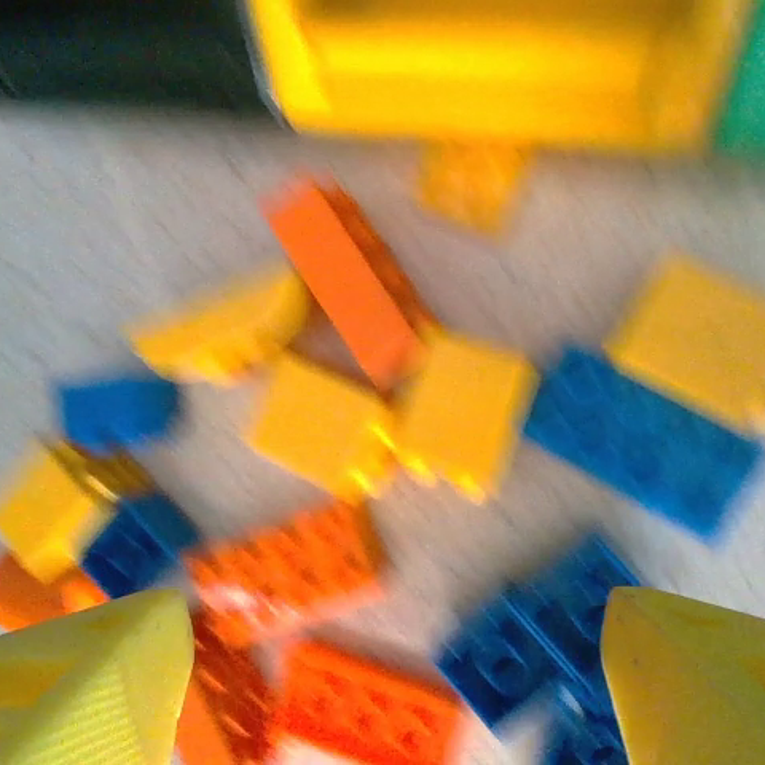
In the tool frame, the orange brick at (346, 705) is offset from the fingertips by 0.6 inches to the left, 4.6 inches down and 2.9 inches forward.
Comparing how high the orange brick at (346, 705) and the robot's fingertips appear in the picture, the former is lower.
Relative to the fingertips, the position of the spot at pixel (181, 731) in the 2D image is lower.
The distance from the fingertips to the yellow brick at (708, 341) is 4.6 inches.
